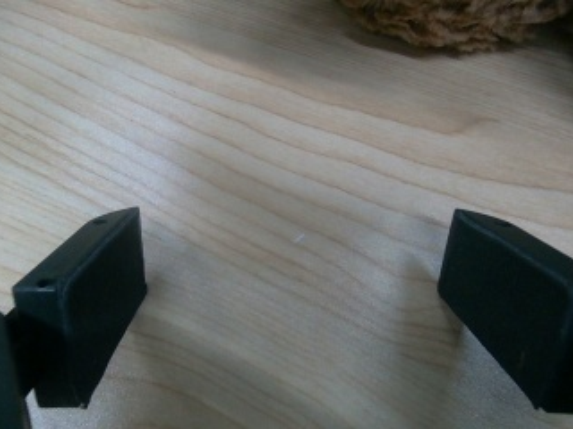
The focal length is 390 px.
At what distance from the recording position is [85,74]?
0.135 meters

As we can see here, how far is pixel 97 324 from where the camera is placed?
70 millimetres

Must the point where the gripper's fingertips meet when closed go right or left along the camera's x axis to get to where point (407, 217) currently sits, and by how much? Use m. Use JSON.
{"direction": "right", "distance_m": 0.035}

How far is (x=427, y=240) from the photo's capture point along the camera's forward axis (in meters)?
0.113

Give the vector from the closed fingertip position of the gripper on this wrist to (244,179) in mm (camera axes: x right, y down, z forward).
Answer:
(-12, -17, 6)

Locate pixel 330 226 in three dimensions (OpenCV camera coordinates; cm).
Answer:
(1.2, 0.3, 11.3)

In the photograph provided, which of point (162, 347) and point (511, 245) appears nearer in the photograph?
point (511, 245)

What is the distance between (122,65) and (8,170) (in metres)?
0.055

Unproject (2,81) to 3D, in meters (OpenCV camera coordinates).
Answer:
(-0.103, -0.048, 0.132)

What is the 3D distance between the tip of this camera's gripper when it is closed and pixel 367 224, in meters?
0.024

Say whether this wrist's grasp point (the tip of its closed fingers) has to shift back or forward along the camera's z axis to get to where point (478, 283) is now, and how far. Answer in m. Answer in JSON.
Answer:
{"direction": "back", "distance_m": 0.032}

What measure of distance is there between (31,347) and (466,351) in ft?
0.313

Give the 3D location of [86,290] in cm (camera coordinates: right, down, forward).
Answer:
(-3.5, 1.3, 6.6)

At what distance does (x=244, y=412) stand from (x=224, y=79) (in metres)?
0.106

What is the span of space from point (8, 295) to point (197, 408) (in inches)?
2.34

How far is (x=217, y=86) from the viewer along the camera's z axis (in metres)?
0.135

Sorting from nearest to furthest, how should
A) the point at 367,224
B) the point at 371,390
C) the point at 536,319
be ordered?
the point at 536,319, the point at 371,390, the point at 367,224

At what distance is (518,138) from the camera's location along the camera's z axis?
0.131 metres

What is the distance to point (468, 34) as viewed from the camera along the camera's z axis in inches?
5.43

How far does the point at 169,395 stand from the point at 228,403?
1.4 centimetres

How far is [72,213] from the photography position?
110 mm

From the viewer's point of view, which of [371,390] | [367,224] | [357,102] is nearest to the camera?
[371,390]

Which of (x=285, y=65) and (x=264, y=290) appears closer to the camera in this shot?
(x=264, y=290)

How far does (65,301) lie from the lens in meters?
0.060

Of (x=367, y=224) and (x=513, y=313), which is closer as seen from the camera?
(x=513, y=313)

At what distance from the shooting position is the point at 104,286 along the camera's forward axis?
0.236ft

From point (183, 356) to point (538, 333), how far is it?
7.4cm
